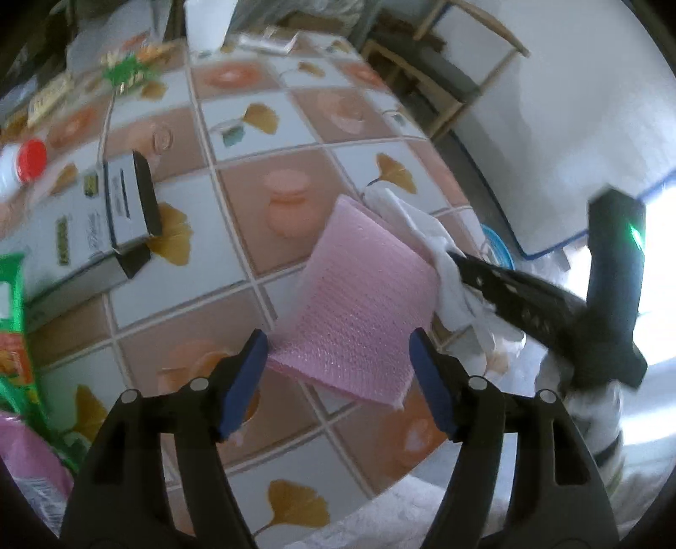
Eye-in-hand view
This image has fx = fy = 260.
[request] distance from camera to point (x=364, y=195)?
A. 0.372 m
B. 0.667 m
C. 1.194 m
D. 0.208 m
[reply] D.
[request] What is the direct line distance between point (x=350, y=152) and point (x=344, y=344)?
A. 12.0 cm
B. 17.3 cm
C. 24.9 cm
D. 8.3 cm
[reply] B.
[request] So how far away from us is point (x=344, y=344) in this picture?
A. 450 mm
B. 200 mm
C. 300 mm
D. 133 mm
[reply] D.
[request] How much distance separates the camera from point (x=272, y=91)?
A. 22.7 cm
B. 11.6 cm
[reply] A.
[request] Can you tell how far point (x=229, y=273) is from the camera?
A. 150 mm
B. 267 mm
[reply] A.
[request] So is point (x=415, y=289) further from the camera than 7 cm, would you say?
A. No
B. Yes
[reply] B.
